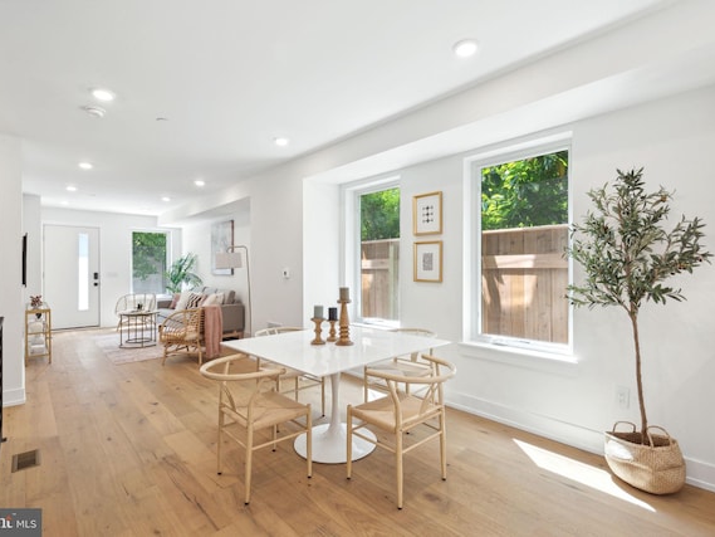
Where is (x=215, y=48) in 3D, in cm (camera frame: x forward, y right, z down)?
(228, -82, -127)

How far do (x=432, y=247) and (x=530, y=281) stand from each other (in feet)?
3.02

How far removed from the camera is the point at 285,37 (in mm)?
2187

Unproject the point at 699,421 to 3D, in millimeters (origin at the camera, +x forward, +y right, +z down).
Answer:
(2310, 1993, 895)

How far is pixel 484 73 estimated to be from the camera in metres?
2.59

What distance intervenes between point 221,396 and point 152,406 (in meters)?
1.56

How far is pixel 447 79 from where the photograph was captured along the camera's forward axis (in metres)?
2.66

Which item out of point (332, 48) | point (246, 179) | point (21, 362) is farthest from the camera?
point (246, 179)

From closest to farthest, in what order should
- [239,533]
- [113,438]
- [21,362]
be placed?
[239,533] → [113,438] → [21,362]

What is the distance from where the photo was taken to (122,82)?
105 inches

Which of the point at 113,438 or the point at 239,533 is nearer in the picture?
the point at 239,533

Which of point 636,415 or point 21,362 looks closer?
point 636,415

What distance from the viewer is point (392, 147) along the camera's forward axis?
11.1 feet

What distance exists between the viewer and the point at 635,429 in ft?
8.13

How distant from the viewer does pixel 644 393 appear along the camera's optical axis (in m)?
2.50

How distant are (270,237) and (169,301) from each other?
3.92 meters

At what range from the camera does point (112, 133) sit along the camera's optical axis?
365 cm

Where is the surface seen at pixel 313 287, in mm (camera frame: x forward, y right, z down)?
(4569, -509, 219)

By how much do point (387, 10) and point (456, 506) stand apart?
2578mm

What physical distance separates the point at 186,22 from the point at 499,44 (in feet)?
5.60

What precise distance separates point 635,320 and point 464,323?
138 centimetres

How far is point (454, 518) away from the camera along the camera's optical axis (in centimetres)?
200

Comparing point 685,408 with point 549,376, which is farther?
point 549,376
